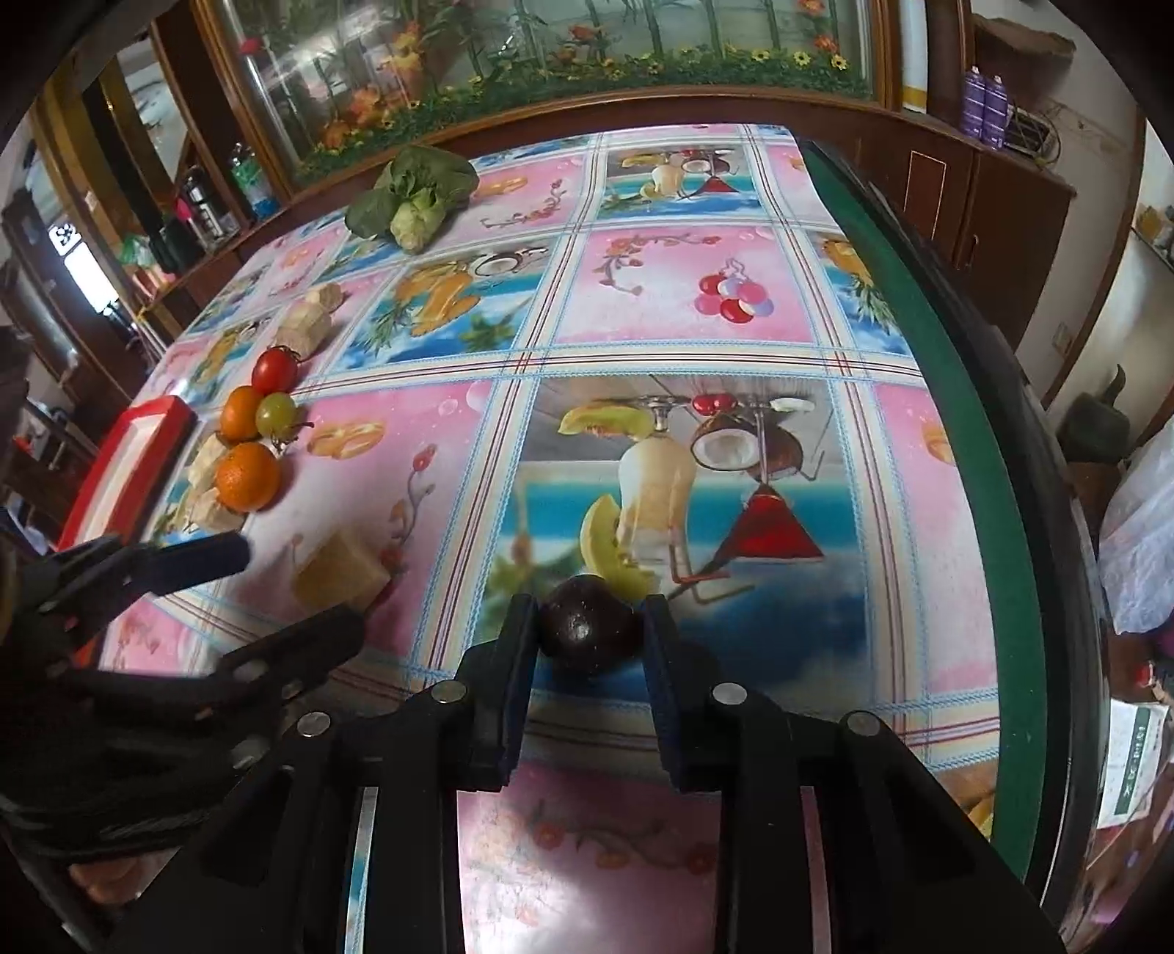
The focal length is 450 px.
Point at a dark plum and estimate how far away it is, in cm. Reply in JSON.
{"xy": [588, 633], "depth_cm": 10.5}
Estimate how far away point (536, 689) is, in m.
0.122
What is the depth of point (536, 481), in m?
0.163
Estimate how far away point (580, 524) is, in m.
0.149
